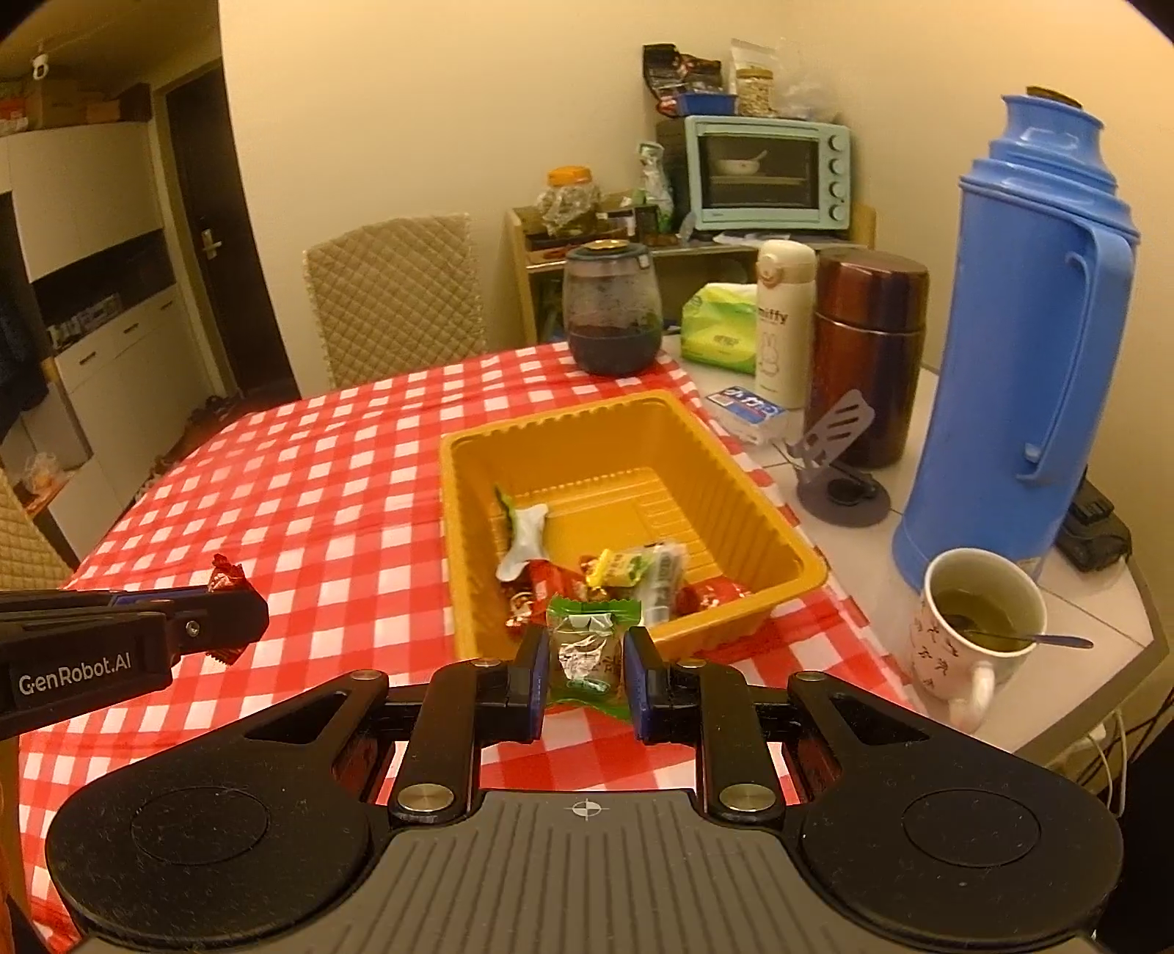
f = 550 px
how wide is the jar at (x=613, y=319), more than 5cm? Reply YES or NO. YES
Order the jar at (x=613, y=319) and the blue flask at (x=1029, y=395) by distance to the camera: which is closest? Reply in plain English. Closer: the blue flask
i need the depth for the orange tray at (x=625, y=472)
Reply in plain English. Depth: 50.5cm.
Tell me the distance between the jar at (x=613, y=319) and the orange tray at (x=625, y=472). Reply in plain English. It comes to 23.0cm.
